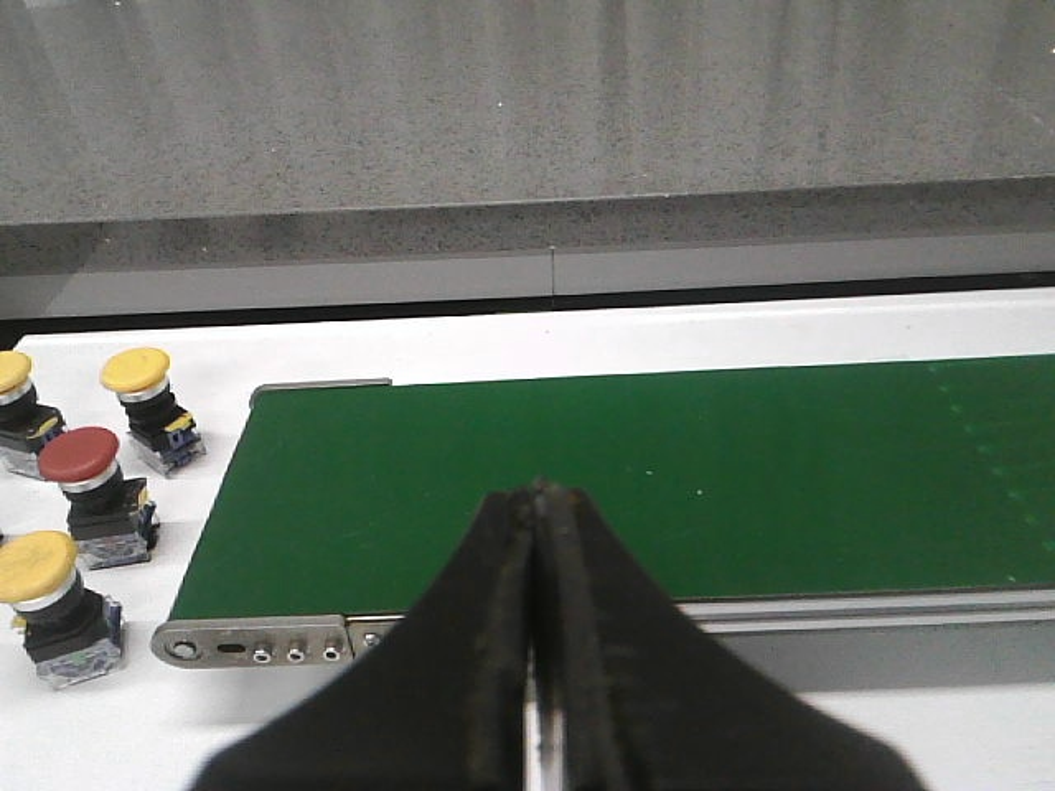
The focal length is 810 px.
(1) What's the range from the camera to the yellow button near <38, 561>?
A) 21cm B) 36cm
Solution: B
(2) Need depth of the red button near <78, 454> from the camera.
A) 94cm B) 62cm C) 41cm D) 27cm
Solution: C
(3) I'd like to know the width of the red button near <78, 454>.
A) 4cm B) 6cm C) 10cm
Solution: A
(4) What's the as-the-crow-flies distance from the red button near <78, 454> to the yellow button near <38, 561>?
A) 11cm B) 7cm
Solution: B
